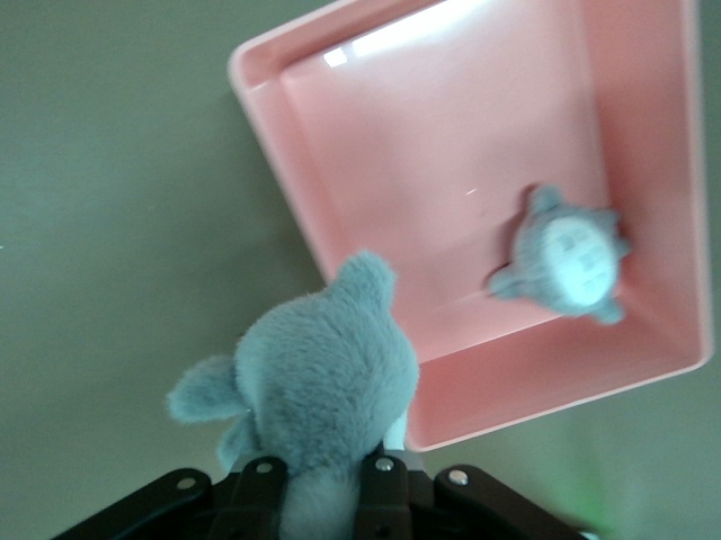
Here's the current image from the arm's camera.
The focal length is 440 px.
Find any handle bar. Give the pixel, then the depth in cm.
I can't tell, because I don't see any handle bar.
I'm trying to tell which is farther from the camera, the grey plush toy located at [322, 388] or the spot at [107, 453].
It would be the spot at [107, 453].
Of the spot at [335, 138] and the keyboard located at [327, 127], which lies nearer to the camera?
This image doesn't seem to have a keyboard in it.
